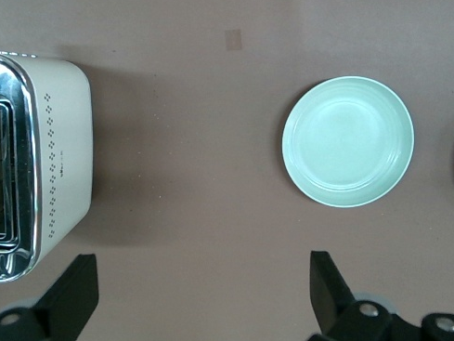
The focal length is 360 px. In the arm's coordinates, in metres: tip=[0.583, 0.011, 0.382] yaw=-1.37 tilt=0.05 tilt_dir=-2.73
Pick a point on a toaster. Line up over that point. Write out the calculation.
Toaster: at (12, 138)
Where the gripper would land: (219, 129)
Gap right in the image ≈ -0.207 m
Gap up in the image ≈ 0.024 m, ignoring height (the point only appears below the landing spot because of the viewpoint)
Image right, in the arm's axes = (cos(yaw), sin(yaw)) = (cos(-1.37), sin(-1.37)) = (0.199, -0.980)
Image up, in the arm's axes = (-sin(yaw), cos(yaw)) = (0.980, 0.199)
Move = gap right × image right + gap up × image up = -0.207 × (0.199, -0.980) + 0.024 × (0.980, 0.199) = (-0.018, 0.208) m
Target = tip + move = (0.583, 0.011) + (-0.018, 0.208) = (0.565, 0.219) m
Distance to move = √((-0.018)² + 0.208²) = 0.209 m
Already lined up (within 0.02 m)? 0.209 ≥ 0.02, so no
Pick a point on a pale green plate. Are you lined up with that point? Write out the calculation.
Pale green plate: at (348, 132)
Where the gripper would land: (219, 129)
Gap right in the image ≈ 0.198 m
Gap up in the image ≈ -0.007 m
Image right, in the arm's axes = (cos(yaw), sin(yaw)) = (cos(-1.37), sin(-1.37)) = (0.199, -0.980)
Image up, in the arm's axes = (-sin(yaw), cos(yaw)) = (0.980, 0.199)
Move = gap right × image right + gap up × image up = 0.198 × (0.199, -0.980) + (-0.007) × (0.980, 0.199) = (0.033, -0.195) m
Target = tip + move = (0.583, 0.011) + (0.033, -0.195) = (0.616, -0.184) m
Distance to move = √(0.033² + (-0.195)²) = 0.198 m
Lined up (within 0.02 m)? 0.198 ≥ 0.02, so no
